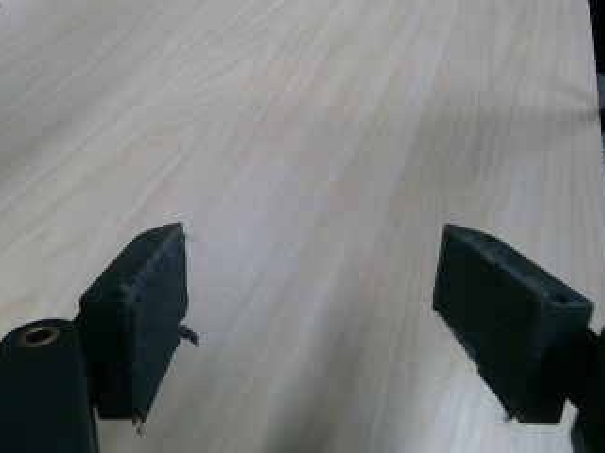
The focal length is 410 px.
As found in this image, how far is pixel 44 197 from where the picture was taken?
21.1 centimetres

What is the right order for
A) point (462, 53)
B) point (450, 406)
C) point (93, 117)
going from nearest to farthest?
1. point (450, 406)
2. point (93, 117)
3. point (462, 53)

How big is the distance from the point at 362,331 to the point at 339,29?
0.27 m

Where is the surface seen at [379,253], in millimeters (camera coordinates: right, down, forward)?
(36, 13, 198)

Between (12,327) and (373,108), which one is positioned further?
(373,108)

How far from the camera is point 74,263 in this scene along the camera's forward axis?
18.6 cm

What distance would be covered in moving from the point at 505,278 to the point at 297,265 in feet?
0.39

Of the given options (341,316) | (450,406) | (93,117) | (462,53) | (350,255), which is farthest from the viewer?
(462,53)

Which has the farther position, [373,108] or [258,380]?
[373,108]

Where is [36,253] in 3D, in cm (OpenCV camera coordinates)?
(-12.8, 1.3, 18.9)

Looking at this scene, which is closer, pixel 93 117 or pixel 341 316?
pixel 341 316

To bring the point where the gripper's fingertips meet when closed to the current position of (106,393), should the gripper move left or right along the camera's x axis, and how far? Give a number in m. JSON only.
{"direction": "left", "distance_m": 0.037}

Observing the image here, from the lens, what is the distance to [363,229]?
0.21 meters

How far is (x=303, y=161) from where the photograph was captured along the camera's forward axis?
0.777 ft

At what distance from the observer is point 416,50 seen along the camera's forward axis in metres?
0.32

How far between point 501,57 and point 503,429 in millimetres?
273

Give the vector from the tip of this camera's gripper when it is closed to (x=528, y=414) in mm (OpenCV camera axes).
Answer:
(39, 27, -37)

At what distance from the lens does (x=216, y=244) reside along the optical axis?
0.20 metres

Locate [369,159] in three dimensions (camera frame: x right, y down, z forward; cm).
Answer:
(3.8, -3.9, 24.0)

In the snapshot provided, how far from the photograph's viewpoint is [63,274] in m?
0.18

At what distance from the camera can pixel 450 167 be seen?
0.781 feet

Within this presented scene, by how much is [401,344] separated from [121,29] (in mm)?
329

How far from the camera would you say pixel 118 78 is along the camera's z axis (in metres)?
0.28

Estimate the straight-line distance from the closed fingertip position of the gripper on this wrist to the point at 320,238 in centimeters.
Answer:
8.8

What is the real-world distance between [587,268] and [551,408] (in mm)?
149

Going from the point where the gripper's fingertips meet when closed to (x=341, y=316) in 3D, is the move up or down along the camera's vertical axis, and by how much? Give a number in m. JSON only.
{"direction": "down", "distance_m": 0.031}

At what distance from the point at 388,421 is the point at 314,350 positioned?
1.46 inches
